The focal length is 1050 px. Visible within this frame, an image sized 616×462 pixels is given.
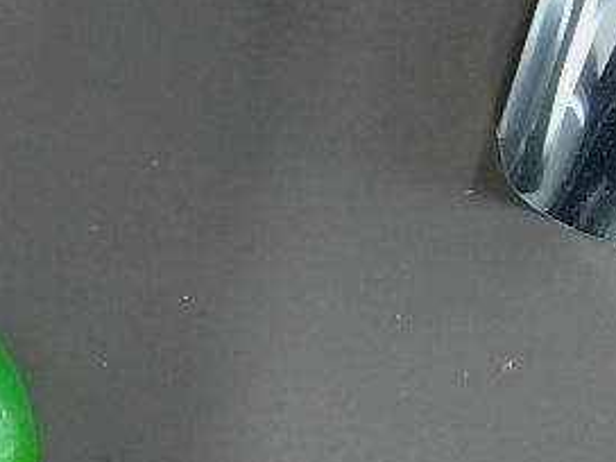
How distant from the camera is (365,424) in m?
0.34

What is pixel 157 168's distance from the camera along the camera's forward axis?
330 mm

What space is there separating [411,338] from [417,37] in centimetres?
9.4

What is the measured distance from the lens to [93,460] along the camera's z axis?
0.34 metres

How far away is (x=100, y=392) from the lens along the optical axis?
0.34 meters

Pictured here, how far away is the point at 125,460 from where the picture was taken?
0.34 meters

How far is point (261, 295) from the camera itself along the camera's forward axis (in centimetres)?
33.4

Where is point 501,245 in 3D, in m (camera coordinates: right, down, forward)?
(0.059, 0.004, 0.336)

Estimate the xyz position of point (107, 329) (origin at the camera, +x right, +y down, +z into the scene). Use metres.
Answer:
(-0.064, 0.032, 0.333)

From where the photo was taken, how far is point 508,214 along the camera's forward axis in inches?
13.19

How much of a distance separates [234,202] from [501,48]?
96mm

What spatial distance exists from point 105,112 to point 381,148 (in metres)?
0.09

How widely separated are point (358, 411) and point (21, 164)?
13.2cm

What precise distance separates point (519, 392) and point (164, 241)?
0.389ft

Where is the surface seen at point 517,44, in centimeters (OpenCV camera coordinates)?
(6.4, -5.8, 33.2)

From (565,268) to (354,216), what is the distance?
65 millimetres

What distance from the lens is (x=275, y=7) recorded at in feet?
1.07

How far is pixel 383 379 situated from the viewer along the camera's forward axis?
1.107 ft
